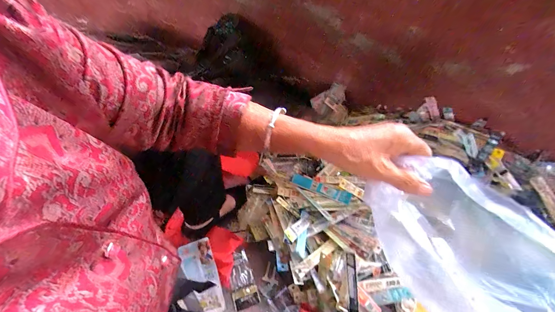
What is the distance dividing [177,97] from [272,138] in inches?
4.66

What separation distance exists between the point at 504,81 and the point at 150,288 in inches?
39.98

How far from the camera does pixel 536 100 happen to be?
29.56 inches

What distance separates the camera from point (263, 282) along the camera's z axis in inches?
25.41

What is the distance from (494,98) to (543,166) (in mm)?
267

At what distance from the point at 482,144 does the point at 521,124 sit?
19.5 centimetres

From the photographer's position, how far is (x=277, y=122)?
0.910 feet

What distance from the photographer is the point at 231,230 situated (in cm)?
69.6

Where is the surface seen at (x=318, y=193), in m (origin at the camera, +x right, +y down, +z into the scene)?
(0.115, 0.106, 0.692)

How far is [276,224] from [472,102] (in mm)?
789

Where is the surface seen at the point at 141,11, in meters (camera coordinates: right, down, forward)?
(-0.579, -0.615, 1.043)

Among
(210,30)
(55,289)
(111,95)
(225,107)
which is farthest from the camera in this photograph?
(210,30)

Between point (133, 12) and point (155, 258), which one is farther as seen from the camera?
point (133, 12)

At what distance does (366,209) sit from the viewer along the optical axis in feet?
2.14

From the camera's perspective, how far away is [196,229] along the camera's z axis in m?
0.65

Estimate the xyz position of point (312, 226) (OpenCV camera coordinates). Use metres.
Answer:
(0.087, 0.175, 0.604)

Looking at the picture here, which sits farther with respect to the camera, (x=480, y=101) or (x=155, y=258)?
(x=480, y=101)

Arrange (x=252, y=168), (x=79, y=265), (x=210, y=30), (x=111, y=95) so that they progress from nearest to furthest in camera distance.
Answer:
(x=79, y=265), (x=111, y=95), (x=252, y=168), (x=210, y=30)

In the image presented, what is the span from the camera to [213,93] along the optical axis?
0.944 feet

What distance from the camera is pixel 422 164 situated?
246 millimetres

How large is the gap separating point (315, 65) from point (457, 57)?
403mm

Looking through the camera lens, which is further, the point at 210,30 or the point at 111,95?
the point at 210,30

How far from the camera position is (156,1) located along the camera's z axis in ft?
3.27
